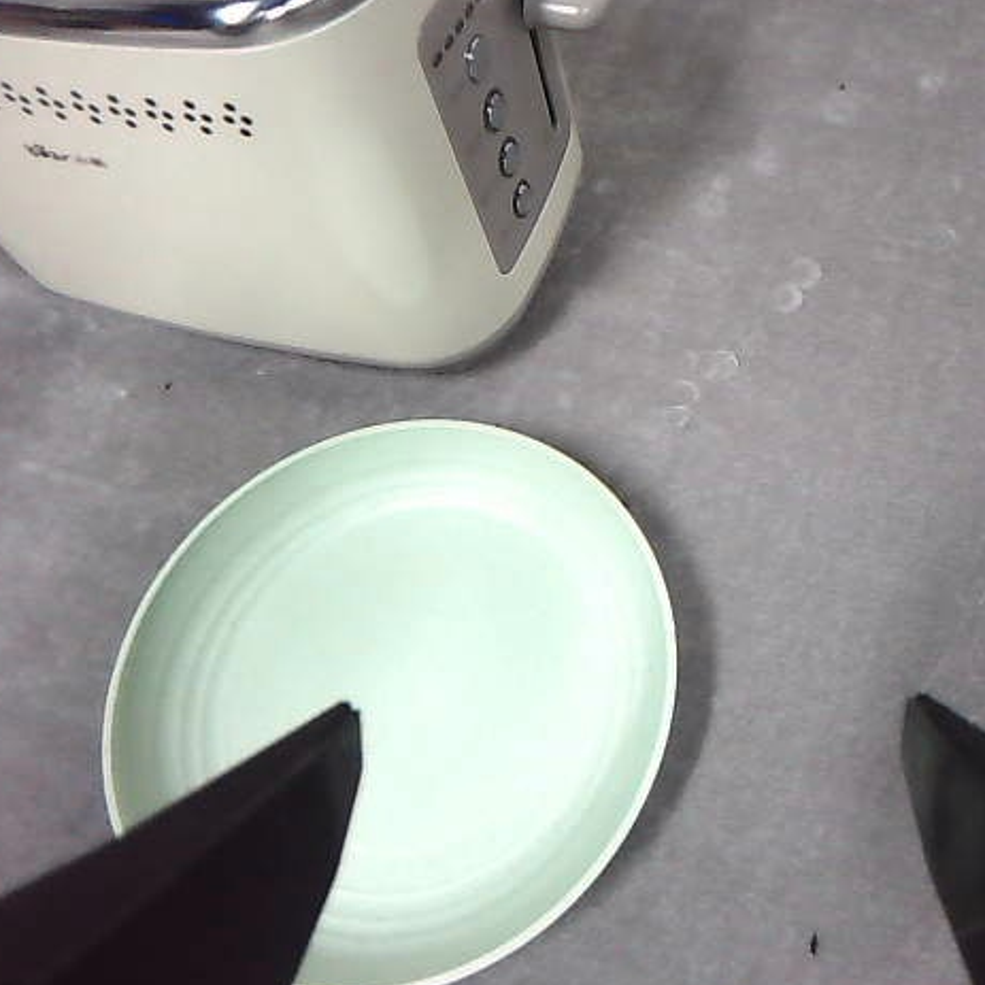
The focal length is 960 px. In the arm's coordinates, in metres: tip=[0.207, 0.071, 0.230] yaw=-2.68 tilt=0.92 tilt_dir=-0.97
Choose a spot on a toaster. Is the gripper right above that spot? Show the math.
Toaster: pixel (332, 173)
Going straight down, the gripper lands at: (749, 934)
Error right in the picture ≈ -0.109 m
Error up in the picture ≈ 0.203 m
Picture right, in the arm's axes = (cos(yaw), sin(yaw)) = (cos(-2.68), sin(-2.68)) = (-0.895, -0.445)
Picture up, in the arm's axes = (-sin(yaw), cos(yaw)) = (0.445, -0.895)
Move = error right * picture right + error up * picture up = -0.109 * (-0.895, -0.445) + 0.203 * (0.445, -0.895) = (0.188, -0.133) m
Goal = tip + move = (0.207, 0.071) + (0.188, -0.133) = (0.395, -0.062) m
Length of the move = sqrt(0.188^2 + (-0.133)^2) = 0.230 m
Lined up (within 0.02 m)? 0.230 >= 0.02, so no
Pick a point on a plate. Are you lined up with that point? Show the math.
Plate: pixel (437, 575)
Going straight down, the gripper lands at: (749, 934)
Error right in the picture ≈ -0.111 m
Error up in the picture ≈ 0.125 m
Picture right, in the arm's axes = (cos(yaw), sin(yaw)) = (cos(-2.68), sin(-2.68)) = (-0.895, -0.445)
Picture up, in the arm's axes = (-sin(yaw), cos(yaw)) = (0.445, -0.895)
Move = error right * picture right + error up * picture up = -0.111 * (-0.895, -0.445) + 0.125 * (0.445, -0.895) = (0.155, -0.062) m
Goal = tip + move = (0.207, 0.071) + (0.155, -0.062) = (0.362, 0.009) m
Length of the move = sqrt(0.155^2 + (-0.062)^2) = 0.167 m
Lined up (within 0.02 m)? 0.167 >= 0.02, so no
